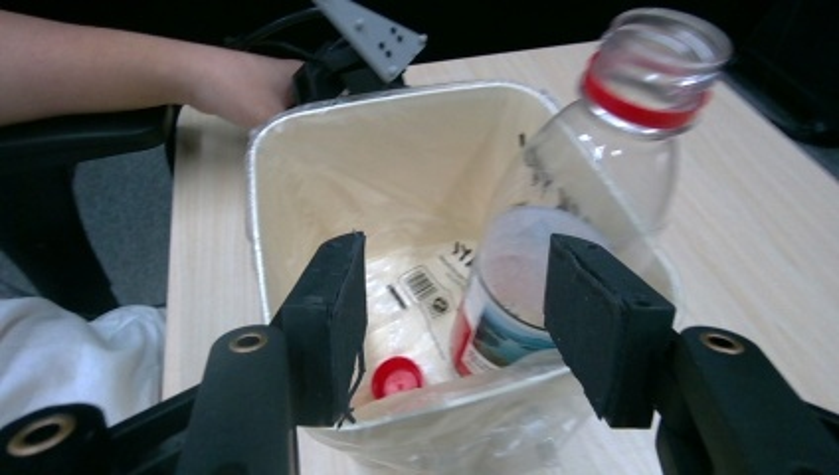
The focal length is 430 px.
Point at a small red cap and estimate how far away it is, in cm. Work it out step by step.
Location: (396, 377)
Endpoints: (373, 381), (419, 368)
Apparent size = √((419 - 373)² + (381 - 368)²) = 48 px
Real size ≈ 2.9 cm
Depth = focal length × real size / apparent size = 430 × 2.9 / 48 = 26.0 cm
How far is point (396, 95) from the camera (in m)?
0.23
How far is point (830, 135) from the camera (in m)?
1.32
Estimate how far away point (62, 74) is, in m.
0.30
